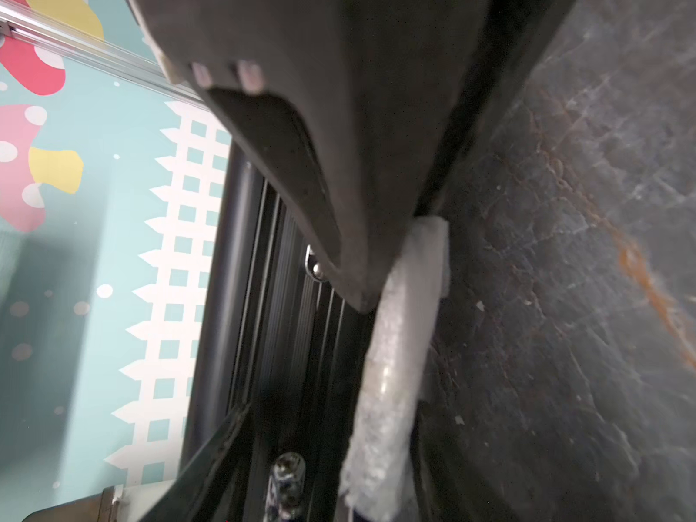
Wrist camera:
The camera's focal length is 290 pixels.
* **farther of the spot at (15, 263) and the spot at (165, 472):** the spot at (165, 472)
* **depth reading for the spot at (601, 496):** 11 cm
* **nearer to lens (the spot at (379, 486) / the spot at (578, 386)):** the spot at (379, 486)
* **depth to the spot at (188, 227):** 56 cm
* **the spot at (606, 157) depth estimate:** 11 cm
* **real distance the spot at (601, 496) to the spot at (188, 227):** 62 cm
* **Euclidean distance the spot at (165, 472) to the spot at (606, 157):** 65 cm
